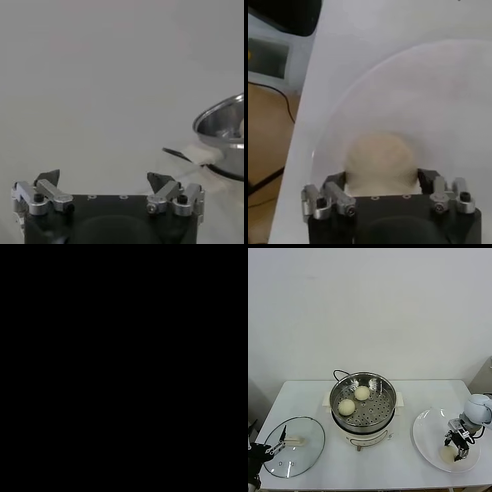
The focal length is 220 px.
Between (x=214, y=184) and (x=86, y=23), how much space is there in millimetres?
527

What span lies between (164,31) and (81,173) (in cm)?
50.3

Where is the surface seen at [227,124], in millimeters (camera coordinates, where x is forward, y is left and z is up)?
(533, -239, -7)

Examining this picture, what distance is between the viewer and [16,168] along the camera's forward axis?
67.5 cm

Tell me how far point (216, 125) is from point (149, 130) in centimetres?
21.7

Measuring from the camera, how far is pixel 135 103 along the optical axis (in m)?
0.679

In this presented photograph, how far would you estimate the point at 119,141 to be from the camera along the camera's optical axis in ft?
2.279

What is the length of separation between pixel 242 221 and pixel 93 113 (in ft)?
1.456

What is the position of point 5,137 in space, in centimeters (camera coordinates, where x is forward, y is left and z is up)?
(65.5, 37.3, -4.8)

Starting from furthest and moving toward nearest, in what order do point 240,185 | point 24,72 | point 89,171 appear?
point 89,171 → point 24,72 → point 240,185

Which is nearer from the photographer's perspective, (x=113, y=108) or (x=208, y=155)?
(x=208, y=155)

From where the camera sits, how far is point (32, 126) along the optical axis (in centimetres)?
65.8

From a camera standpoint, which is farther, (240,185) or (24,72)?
(24,72)

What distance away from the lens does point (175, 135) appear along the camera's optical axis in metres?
0.711

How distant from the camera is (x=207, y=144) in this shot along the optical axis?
40.6 centimetres

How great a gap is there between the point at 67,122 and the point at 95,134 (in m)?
0.096

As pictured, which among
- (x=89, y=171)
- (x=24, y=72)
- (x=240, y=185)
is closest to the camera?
(x=240, y=185)

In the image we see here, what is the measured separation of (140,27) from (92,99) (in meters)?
0.251

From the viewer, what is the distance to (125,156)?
2.312 ft

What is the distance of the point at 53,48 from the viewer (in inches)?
24.75

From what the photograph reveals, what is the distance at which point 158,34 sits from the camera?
654 mm

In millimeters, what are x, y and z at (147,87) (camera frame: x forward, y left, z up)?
(676, -74, 103)

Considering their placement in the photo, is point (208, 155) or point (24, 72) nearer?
point (208, 155)
